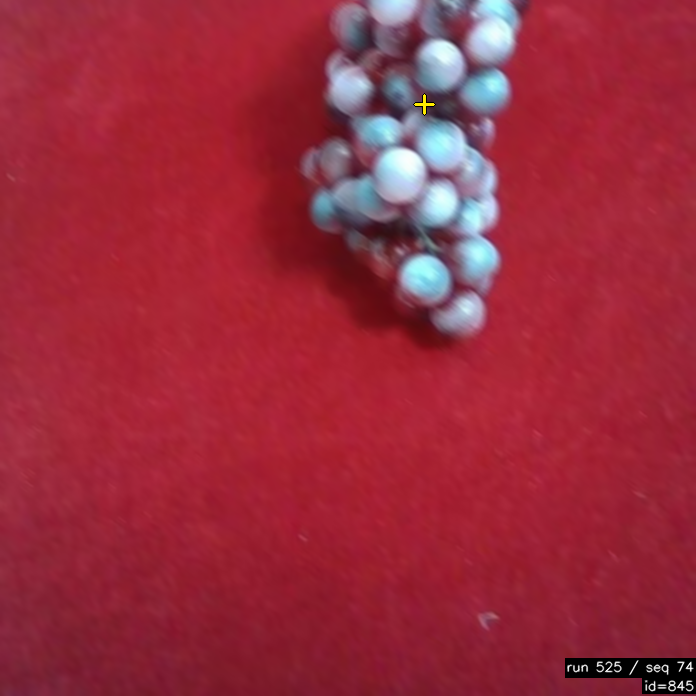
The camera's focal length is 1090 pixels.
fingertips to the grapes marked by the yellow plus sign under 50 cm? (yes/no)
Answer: yes
